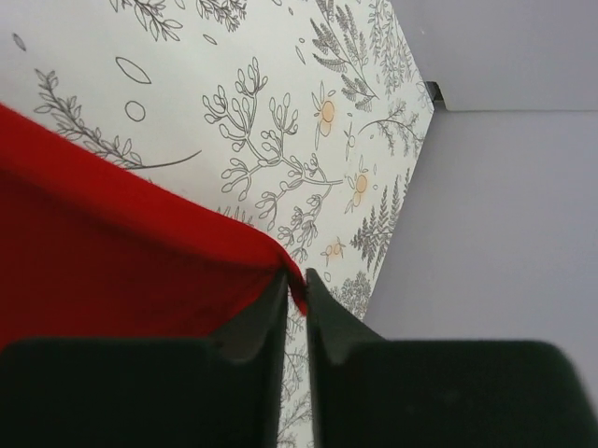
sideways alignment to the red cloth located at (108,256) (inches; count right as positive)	-2.1
